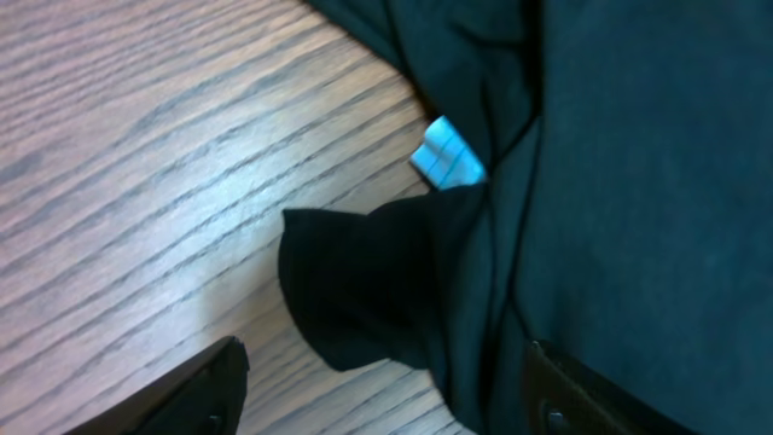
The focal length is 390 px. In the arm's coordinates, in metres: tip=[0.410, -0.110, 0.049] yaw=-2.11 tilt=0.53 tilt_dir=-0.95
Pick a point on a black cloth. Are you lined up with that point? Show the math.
Black cloth: pixel (599, 254)
Spot straight below the gripper: (354, 321)
Offset right in the image ≈ 0.085 m
Offset up in the image ≈ 0.024 m
Image right, in the arm's axes = (cos(yaw), sin(yaw)) = (cos(-2.11), sin(-2.11)) = (-0.513, -0.858)
Image up, in the arm's axes = (-sin(yaw), cos(yaw)) = (0.858, -0.513)
Move = offset right × image right + offset up × image up = 0.085 × (-0.513, -0.858) + 0.024 × (0.858, -0.513) = (-0.023, -0.085) m
Goal = tip + move = (0.410, -0.110) + (-0.023, -0.085) = (0.387, -0.195) m
Length of the move = √((-0.023)² + (-0.085)²) = 0.088 m
Lined up (within 0.02 m)? 0.088 ≥ 0.02, so no
